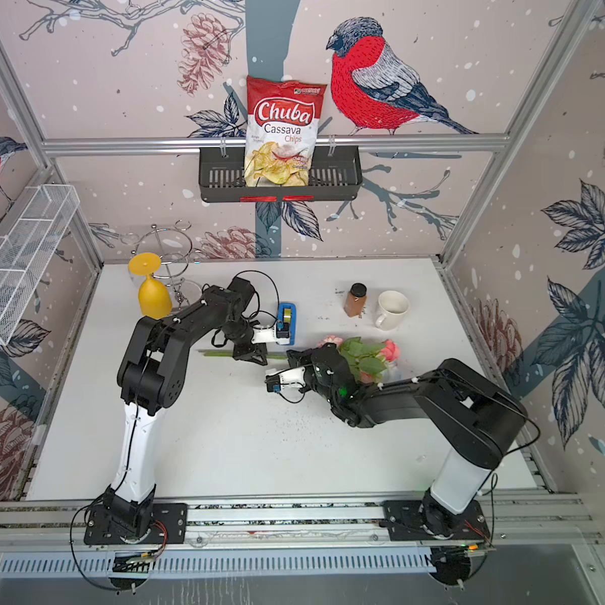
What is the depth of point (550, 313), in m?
0.82
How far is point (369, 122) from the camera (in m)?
0.94
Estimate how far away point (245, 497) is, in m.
0.80
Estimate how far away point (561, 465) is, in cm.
81.6
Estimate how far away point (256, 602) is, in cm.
66.8
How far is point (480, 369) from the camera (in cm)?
97.9
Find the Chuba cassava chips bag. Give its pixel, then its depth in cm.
(281, 117), 84.4 cm
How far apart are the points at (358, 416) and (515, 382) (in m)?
0.56
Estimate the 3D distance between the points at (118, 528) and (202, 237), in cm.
82.1
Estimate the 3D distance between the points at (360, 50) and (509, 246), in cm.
62.4
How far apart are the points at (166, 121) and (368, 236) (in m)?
0.71
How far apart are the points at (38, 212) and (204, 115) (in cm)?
47.9
